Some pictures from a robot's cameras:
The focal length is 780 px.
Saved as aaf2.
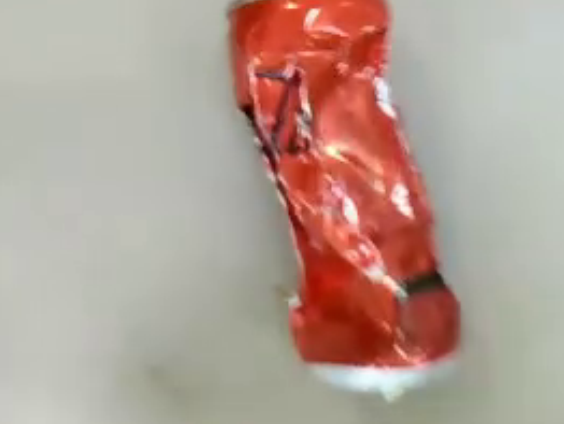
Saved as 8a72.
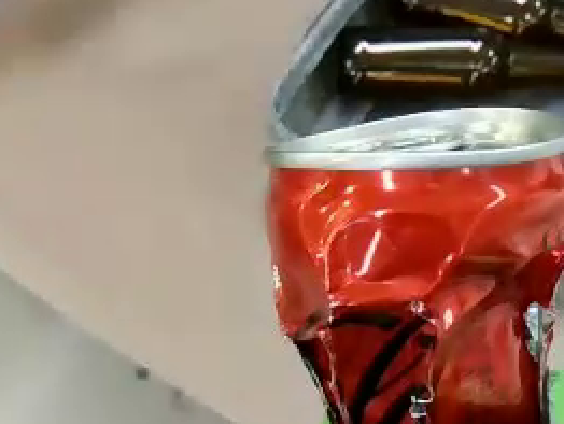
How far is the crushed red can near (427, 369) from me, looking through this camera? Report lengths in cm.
12.1 centimetres

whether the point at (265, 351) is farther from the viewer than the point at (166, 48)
no

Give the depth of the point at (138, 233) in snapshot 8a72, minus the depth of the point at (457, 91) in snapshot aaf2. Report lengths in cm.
30.0 centimetres

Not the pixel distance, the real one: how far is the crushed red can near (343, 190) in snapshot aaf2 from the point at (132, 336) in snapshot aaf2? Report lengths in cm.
10.7 centimetres

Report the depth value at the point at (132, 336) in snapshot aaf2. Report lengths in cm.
28.7 centimetres

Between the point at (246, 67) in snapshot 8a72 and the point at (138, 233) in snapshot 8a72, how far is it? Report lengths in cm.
15.9 centimetres

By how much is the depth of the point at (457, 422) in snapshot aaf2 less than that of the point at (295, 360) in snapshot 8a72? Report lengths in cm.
22.6 centimetres

